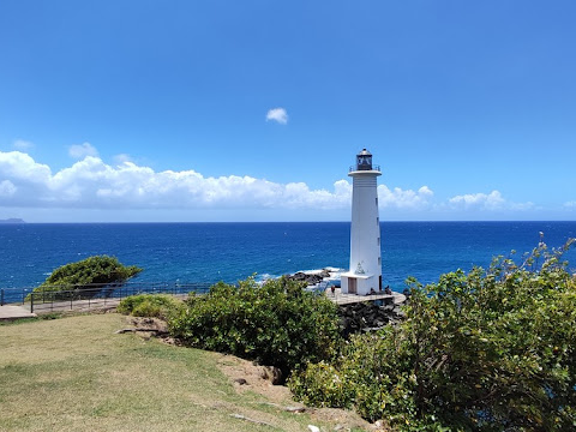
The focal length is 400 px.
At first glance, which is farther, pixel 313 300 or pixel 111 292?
pixel 111 292

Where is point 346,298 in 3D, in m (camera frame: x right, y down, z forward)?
(3.72, 5.26, 25.14)

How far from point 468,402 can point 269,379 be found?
4.91m

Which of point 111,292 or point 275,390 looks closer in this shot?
point 275,390

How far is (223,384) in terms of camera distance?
905 centimetres

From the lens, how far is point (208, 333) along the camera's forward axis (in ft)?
40.7

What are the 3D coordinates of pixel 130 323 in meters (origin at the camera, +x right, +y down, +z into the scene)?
(-5.57, 3.81, 14.05)

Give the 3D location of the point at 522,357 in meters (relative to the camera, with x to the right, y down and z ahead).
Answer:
(4.28, 2.58, 7.16)

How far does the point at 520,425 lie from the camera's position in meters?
7.83

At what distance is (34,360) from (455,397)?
962 cm

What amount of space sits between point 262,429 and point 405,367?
394 centimetres

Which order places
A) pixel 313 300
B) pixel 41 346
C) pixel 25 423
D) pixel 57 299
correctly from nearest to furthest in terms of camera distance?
pixel 25 423
pixel 41 346
pixel 313 300
pixel 57 299

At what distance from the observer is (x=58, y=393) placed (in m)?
7.57

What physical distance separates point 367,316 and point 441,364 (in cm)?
1397

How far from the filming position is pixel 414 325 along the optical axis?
8.77 meters

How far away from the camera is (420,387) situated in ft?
28.2

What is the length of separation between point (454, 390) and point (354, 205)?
63.2 feet

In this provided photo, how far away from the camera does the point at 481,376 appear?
26.1 ft

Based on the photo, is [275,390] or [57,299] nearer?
[275,390]

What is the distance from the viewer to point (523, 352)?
7406mm

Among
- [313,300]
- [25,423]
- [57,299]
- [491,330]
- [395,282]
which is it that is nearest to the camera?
[25,423]

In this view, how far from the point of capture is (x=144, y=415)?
679cm

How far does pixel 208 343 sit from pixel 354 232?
16358 mm
